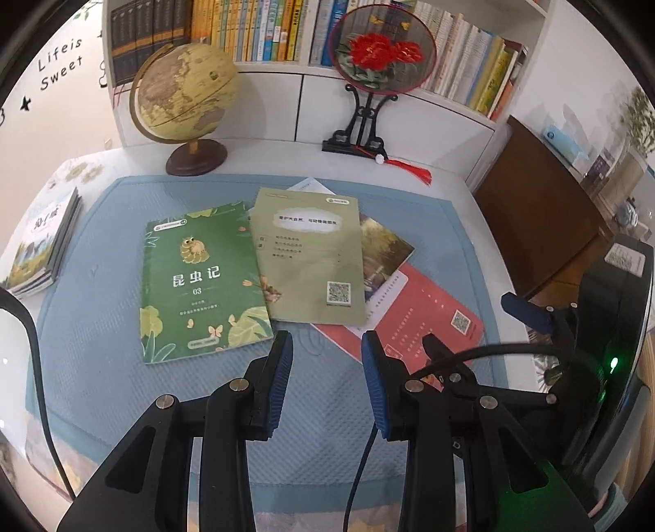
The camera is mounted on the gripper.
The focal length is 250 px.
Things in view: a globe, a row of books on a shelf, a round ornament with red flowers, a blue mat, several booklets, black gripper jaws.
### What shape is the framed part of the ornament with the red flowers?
It is round, like a disc.

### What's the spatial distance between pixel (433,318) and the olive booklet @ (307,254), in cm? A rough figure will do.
19 cm.

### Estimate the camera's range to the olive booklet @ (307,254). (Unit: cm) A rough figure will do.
33 cm.

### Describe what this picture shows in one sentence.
Black gripper jaws reach over a white desk with a blue mat and several overlapping booklets, with a globe, a red-flower ornament and shelved books behind.

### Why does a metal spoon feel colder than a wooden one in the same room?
Metal conducts heat away from your hand faster than wood does.

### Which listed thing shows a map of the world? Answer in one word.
Globe

